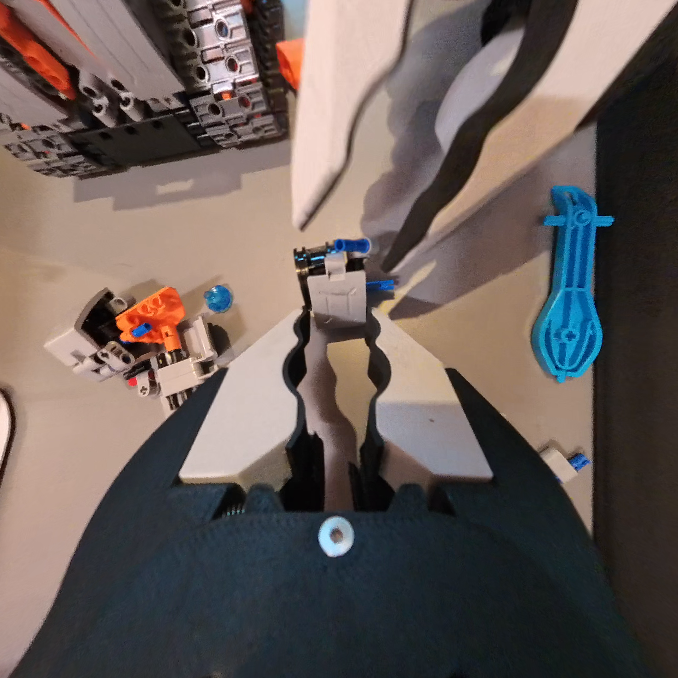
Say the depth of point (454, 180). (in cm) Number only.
9
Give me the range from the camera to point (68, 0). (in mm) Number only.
99
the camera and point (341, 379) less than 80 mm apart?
Nope
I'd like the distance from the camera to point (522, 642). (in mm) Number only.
39
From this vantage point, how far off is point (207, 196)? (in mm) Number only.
180
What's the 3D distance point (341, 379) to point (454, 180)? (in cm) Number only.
10
